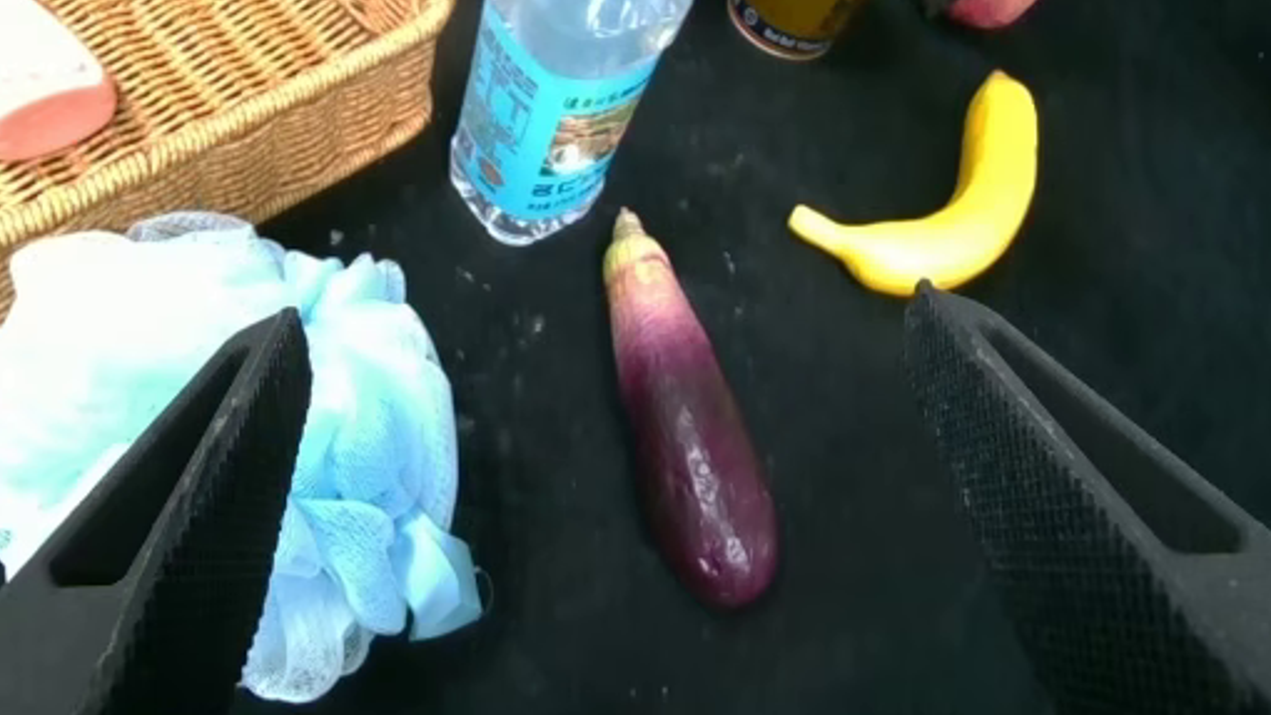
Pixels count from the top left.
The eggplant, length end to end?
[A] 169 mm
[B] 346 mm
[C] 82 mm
[A] 169 mm
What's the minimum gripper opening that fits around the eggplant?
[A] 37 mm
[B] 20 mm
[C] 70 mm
[A] 37 mm
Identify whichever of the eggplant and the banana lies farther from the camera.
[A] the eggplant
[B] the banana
[B] the banana
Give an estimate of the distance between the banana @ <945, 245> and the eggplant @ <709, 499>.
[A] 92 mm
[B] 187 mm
[B] 187 mm
